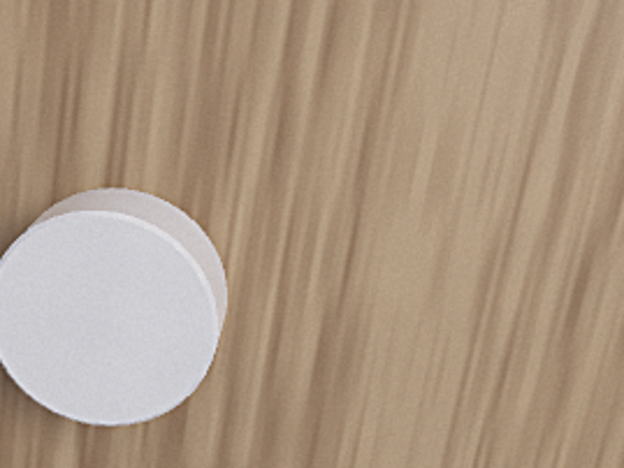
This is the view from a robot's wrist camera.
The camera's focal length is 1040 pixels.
distance from point (40, 12) to the cylinder at (107, 306)? (in centimeters) Just the number.
Answer:
7.4
Quick sanity check: point (309, 163) more than 60 cm out from the camera?
Answer:
No.
Depth of the cylinder at (107, 306) from the viewer? (in centimeters) Just the number.
Answer:
25.4
What is the distance between the camera and point (82, 360)? (in centimeters) Just the number.
Answer:
25.8
What is the depth value of point (307, 61)? (in centimeters) Just the number.
Answer:
25.6
